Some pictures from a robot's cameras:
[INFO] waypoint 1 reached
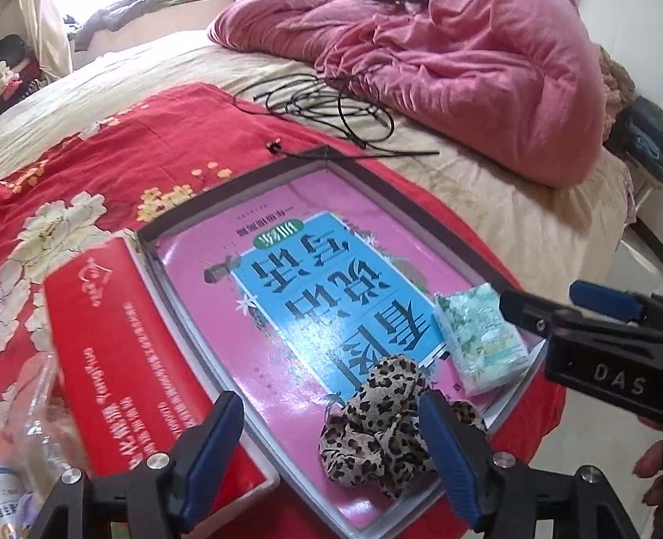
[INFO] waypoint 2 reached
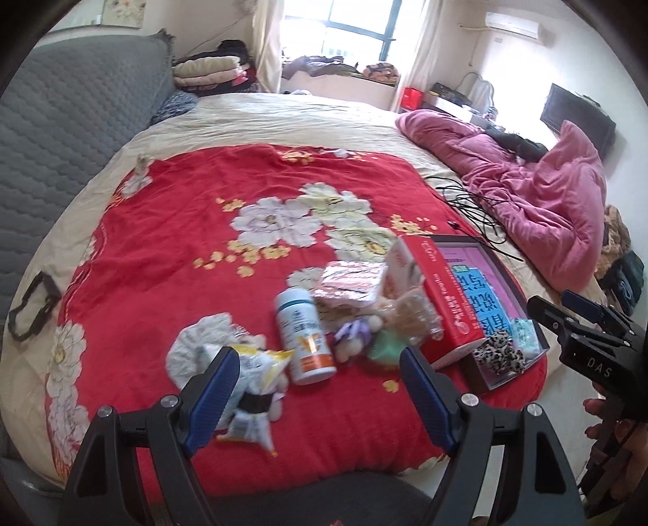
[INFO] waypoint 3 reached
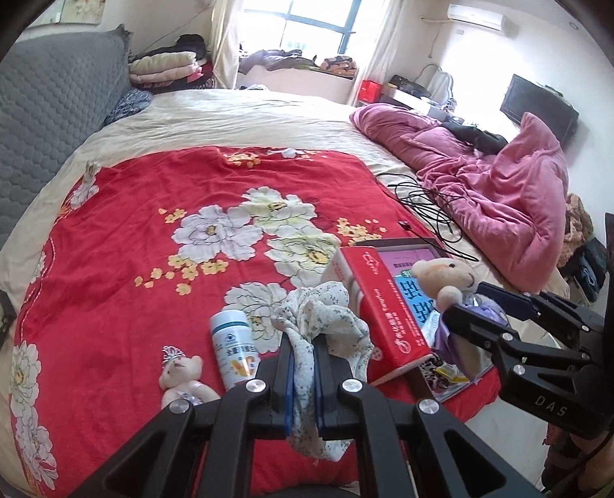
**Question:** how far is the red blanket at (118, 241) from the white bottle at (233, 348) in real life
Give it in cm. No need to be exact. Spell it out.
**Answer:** thirty-one centimetres

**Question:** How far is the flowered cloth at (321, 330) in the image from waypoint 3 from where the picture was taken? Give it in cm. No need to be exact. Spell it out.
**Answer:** eleven centimetres

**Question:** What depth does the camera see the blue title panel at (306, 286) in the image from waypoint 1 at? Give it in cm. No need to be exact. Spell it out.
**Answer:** twenty-six centimetres

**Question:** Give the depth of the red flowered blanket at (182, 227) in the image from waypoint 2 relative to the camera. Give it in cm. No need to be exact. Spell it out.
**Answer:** thirty-nine centimetres

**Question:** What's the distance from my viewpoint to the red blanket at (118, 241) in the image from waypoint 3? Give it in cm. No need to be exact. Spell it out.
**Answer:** thirty-five centimetres

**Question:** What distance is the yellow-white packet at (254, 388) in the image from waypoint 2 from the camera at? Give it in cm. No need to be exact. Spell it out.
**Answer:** twenty-one centimetres

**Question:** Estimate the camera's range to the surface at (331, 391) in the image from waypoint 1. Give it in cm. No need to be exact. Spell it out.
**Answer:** twenty-one centimetres

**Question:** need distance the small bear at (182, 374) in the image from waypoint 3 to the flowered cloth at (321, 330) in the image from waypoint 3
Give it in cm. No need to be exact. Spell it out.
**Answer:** twenty centimetres

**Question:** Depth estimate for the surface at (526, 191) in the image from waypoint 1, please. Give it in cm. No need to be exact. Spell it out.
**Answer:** forty-one centimetres

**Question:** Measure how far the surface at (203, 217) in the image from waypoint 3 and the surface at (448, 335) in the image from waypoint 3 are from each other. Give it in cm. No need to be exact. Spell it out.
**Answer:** forty-five centimetres

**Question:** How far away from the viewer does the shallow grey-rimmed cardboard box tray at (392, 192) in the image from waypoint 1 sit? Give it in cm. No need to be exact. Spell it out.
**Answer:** thirty-one centimetres

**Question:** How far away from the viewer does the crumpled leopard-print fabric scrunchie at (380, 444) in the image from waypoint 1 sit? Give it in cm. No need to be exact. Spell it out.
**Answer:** sixteen centimetres

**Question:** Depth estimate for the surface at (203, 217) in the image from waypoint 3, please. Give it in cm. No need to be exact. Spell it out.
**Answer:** forty-five centimetres

